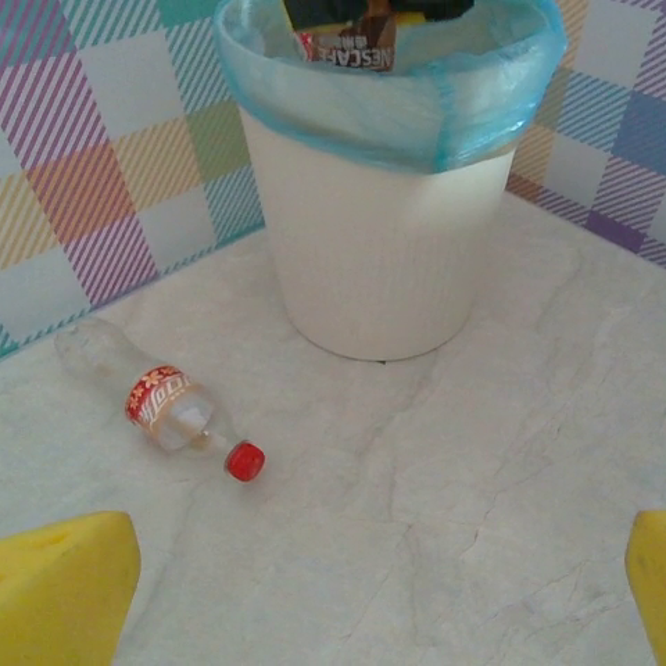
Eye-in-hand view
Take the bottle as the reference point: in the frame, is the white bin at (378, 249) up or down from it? Up
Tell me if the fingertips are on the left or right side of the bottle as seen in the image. Right
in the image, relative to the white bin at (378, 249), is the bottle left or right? Left
